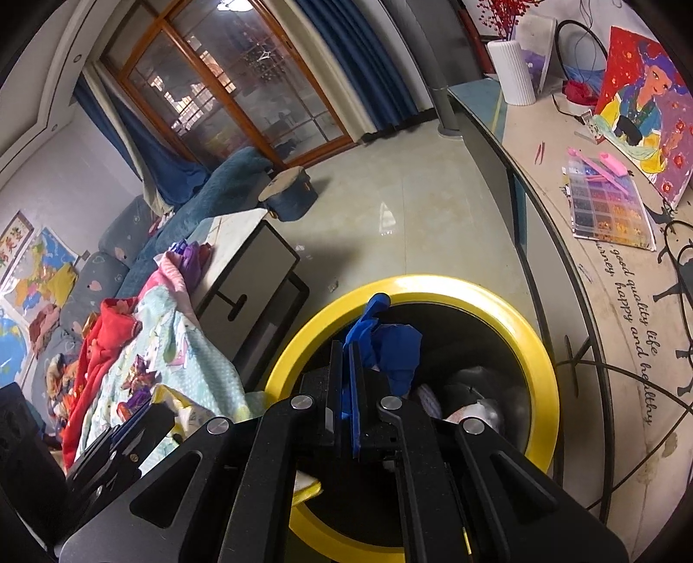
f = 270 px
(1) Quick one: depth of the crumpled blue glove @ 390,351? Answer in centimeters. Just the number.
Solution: 13.3
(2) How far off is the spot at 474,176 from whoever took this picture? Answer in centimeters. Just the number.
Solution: 106.9
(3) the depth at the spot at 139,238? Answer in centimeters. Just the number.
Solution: 226.3
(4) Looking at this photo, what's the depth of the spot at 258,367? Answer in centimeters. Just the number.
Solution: 92.3
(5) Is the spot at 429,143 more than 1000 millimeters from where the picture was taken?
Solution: Yes
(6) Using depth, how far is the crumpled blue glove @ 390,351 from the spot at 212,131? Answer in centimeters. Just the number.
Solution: 281.3
